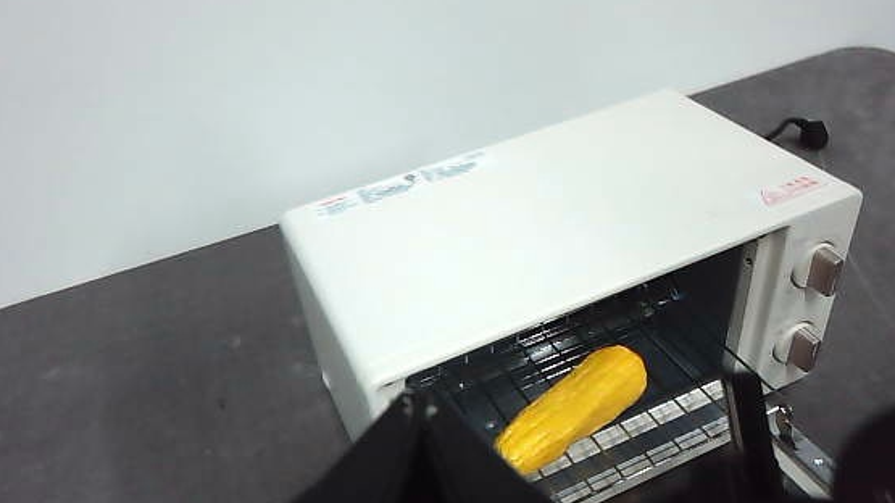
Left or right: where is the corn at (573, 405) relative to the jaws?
right
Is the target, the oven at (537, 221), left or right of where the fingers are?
right
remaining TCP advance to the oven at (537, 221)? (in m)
0.375 m
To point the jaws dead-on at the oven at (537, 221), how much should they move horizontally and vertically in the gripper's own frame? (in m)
0.079 m right, 0.077 m down
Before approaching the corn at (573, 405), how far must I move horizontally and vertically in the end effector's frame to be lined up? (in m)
0.100 m right, 0.186 m down
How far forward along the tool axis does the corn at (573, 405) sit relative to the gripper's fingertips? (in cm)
31.5 cm
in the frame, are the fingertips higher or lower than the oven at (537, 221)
lower
